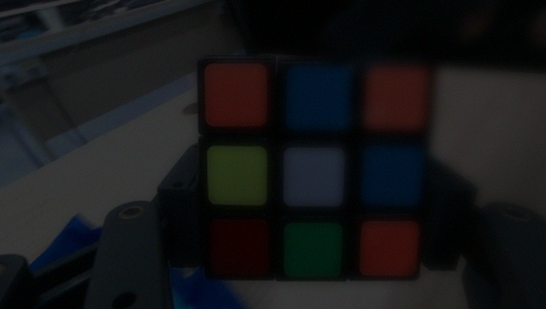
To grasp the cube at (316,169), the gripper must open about 2 inches.
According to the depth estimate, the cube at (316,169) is 3 inches from the camera.
